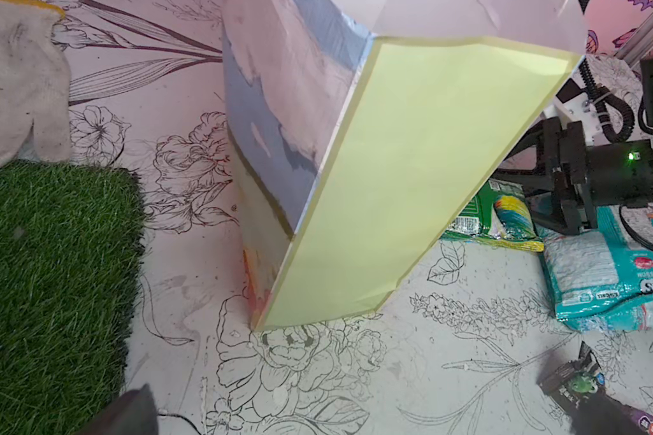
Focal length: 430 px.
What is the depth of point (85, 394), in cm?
27.5
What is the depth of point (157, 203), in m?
0.373
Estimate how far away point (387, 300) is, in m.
0.395
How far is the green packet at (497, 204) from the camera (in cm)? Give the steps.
Physical size ≈ 6.7 cm
Edges: (492, 244), (501, 180)
Size in the image = √((501 - 492)² + (244 - 180)²) = 65 px
Depth = focal length · physical size / size in the image = 430 · 6.7 / 65 = 44.3 cm
